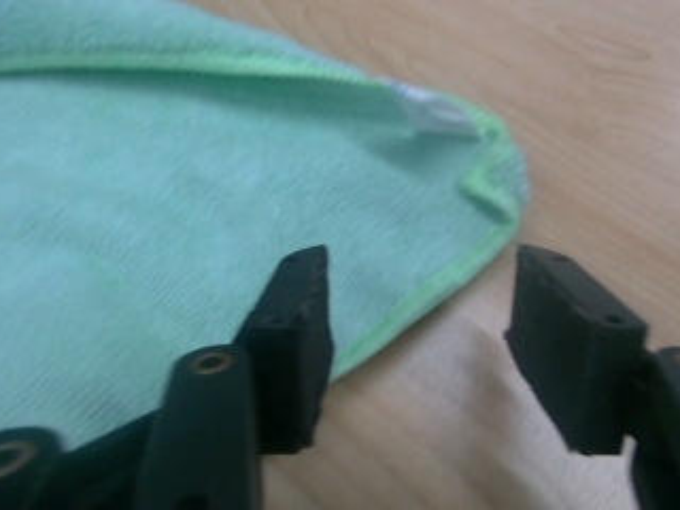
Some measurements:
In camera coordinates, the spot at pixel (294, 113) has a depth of 6.6 in.
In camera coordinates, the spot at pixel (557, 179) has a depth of 5.8 in.
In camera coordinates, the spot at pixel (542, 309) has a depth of 3.3 in.
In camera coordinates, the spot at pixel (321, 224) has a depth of 5.5 in.
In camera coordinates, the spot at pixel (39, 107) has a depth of 7.3 in.
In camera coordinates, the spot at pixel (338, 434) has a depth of 4.9 in.
